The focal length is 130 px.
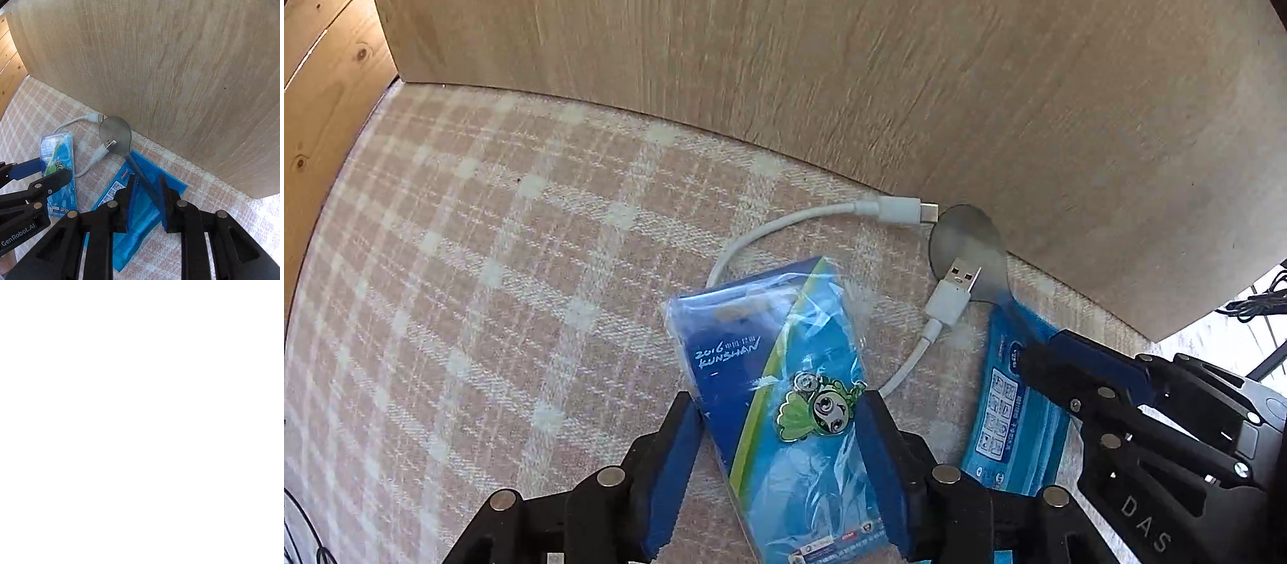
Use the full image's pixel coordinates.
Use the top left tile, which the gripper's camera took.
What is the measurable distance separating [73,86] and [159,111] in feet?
0.40

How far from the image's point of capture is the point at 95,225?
5.4 cm

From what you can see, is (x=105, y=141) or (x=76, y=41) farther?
(x=105, y=141)

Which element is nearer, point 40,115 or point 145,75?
point 145,75

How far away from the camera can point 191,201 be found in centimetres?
10.6

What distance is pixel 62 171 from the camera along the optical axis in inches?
4.59

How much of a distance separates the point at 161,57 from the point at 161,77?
0.047 ft

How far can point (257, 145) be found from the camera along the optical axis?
6.3cm

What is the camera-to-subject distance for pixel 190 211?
0.208ft

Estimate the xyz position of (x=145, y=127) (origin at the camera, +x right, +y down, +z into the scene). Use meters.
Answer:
(0.005, -0.012, 0.127)

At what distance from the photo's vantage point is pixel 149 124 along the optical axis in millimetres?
120

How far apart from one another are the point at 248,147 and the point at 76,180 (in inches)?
6.25

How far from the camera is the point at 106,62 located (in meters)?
0.09

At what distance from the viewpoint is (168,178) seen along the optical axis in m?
0.11

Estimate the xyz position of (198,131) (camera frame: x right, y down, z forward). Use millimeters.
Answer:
(43, -6, 92)

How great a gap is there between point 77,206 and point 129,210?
80 mm
